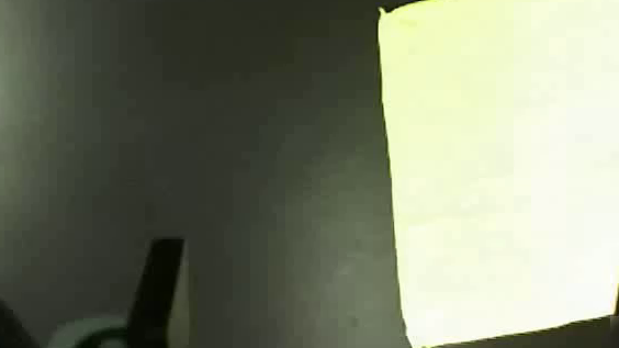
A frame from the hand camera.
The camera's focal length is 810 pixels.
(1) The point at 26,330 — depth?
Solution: 31.6 inches.
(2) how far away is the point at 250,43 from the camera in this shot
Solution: 25.9 inches.
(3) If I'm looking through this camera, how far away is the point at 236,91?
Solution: 26.7 inches.
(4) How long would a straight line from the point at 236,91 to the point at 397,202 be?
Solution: 7.2 inches.
